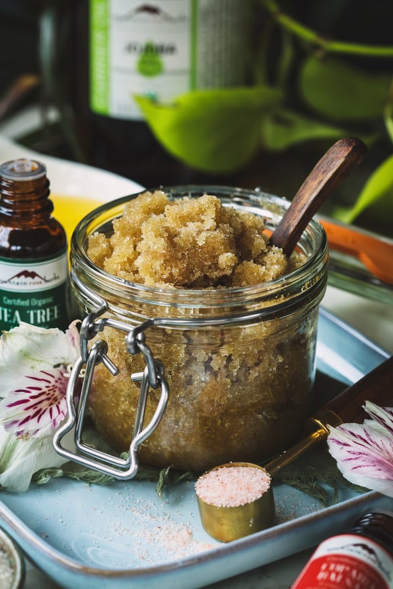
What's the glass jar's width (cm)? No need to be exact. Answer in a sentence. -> Side to side, the width of the glass jar is about 10 cm.
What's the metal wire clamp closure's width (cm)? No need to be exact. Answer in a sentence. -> Side to side, the width of the metal wire clamp closure is about 4 cm.
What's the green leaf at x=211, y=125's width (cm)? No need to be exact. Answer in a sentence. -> Side to side, the width of the green leaf at x=211, y=125 is about 5 cm.
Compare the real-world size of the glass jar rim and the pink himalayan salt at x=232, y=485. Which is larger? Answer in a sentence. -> By real-world size, the winner out of the glass jar rim and the pink himalayan salt at x=232, y=485 is the glass jar rim.
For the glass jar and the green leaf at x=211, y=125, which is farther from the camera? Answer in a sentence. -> In this photo, of the glass jar and the green leaf at x=211, y=125, the more distant one is the green leaf.
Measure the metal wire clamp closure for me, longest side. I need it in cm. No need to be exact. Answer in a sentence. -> The span of the metal wire clamp closure along its longest direction is 6 cm.
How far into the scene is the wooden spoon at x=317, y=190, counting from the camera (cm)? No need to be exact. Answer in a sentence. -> The image puts the wooden spoon at x=317, y=190 at a depth of 46 cm.
